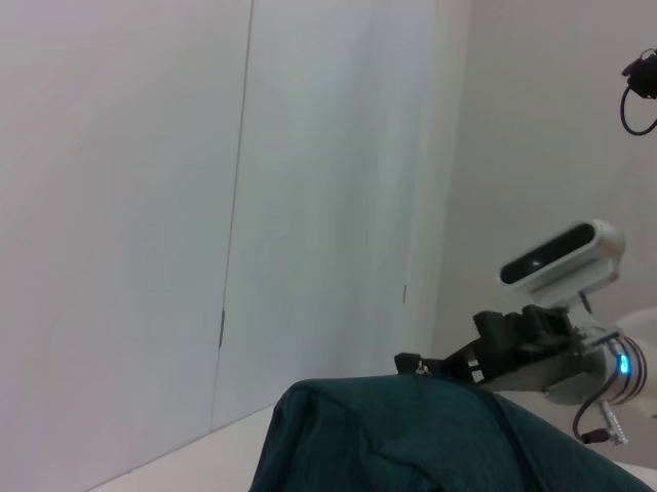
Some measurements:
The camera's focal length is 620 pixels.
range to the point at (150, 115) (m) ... 0.6
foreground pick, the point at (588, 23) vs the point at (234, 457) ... point at (234, 457)
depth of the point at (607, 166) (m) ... 1.4
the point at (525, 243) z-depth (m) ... 1.5
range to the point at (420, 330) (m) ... 1.5
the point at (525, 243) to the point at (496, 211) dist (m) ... 0.1
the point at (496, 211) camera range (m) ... 1.5
